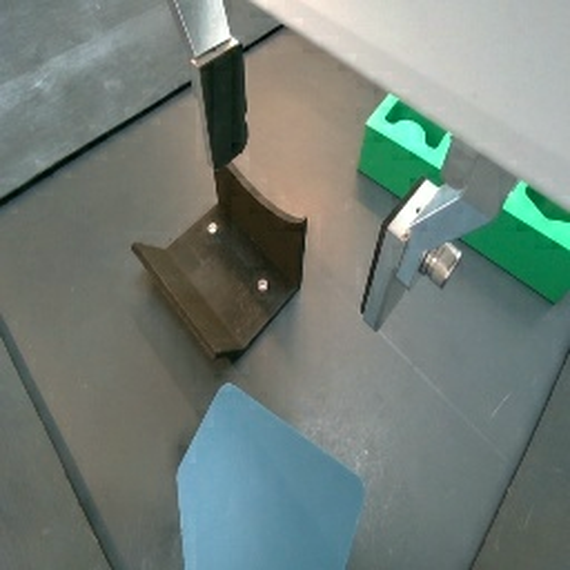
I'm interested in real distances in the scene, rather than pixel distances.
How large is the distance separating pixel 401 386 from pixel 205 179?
27.2cm

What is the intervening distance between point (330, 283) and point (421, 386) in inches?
4.29

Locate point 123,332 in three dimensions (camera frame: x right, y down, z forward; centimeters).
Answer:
(-14.4, 3.3, 32.0)

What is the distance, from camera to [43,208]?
387 millimetres

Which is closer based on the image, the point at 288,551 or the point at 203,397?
the point at 288,551

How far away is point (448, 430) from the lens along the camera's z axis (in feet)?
0.935

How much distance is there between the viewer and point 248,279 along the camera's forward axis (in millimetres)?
339

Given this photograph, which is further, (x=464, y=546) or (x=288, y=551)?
(x=464, y=546)

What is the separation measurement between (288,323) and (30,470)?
215 millimetres

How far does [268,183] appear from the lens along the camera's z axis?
407mm

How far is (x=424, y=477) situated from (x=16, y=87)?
511 mm

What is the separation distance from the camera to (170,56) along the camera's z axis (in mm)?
471

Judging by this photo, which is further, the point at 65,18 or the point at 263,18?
the point at 263,18

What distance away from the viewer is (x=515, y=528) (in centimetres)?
23.8

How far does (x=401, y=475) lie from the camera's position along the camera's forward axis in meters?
0.270

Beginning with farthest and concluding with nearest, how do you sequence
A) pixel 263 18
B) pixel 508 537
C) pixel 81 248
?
1. pixel 263 18
2. pixel 81 248
3. pixel 508 537

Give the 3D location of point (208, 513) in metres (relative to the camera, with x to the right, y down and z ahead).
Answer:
(-0.025, 0.060, 0.121)

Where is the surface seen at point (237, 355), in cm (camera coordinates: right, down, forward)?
(-3.7, 4.7, 31.2)

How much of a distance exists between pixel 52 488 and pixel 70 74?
355 mm

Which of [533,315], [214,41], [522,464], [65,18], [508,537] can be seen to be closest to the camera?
[214,41]

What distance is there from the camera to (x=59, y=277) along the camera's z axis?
1.136 feet

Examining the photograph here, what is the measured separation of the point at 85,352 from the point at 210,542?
246 millimetres

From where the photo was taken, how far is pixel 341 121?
0.459 m
